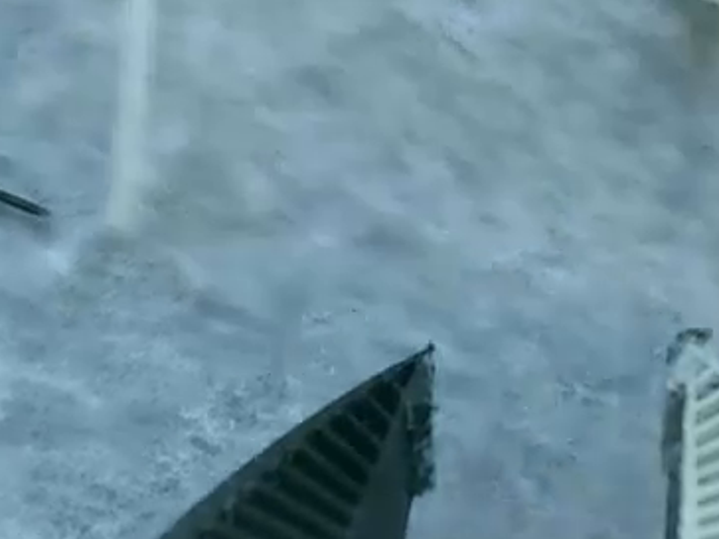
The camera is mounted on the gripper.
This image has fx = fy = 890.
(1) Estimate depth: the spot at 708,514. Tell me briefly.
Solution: Roughly 9.0 centimetres from the viewpoint.
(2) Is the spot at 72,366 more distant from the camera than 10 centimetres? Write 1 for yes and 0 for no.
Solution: 1
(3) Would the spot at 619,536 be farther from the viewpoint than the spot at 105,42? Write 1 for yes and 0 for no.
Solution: 0
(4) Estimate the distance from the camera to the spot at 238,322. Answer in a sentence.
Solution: The camera is 14.5 centimetres from the spot at 238,322.
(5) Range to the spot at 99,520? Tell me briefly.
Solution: Around 14.9 centimetres.
